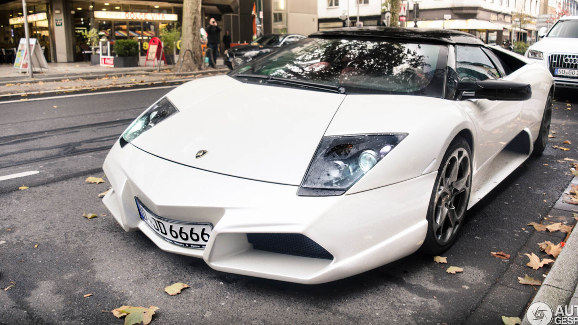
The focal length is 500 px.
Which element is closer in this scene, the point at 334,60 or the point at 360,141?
the point at 360,141

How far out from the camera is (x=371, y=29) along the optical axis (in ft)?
12.0

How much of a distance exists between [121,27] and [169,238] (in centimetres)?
2554

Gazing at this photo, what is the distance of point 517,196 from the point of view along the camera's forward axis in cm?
400

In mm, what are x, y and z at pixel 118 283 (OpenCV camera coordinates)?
(-837, 593, 2455)

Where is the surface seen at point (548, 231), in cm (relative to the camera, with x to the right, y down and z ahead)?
(171, 46, 328)

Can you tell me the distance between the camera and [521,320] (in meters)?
2.20

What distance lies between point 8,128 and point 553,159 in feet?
21.4

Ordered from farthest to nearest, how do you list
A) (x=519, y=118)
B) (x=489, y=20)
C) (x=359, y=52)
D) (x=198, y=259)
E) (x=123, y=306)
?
(x=489, y=20), (x=519, y=118), (x=359, y=52), (x=198, y=259), (x=123, y=306)

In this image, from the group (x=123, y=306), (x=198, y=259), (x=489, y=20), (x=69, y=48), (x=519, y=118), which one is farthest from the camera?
(x=489, y=20)

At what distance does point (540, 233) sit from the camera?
3.26m

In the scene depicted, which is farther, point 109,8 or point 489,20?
point 489,20

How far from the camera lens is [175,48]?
21.7 m

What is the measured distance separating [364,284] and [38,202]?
97.0 inches

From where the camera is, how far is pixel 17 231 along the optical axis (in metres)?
3.08

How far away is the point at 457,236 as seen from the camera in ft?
10.2

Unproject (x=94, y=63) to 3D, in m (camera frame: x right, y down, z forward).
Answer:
(-8.48, -4.33, 21.74)

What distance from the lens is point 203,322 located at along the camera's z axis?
2151mm

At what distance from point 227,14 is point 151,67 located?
13.3 meters

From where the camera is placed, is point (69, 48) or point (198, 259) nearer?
point (198, 259)

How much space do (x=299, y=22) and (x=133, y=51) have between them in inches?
776

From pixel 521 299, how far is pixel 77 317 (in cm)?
206

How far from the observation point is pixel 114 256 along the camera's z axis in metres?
2.74
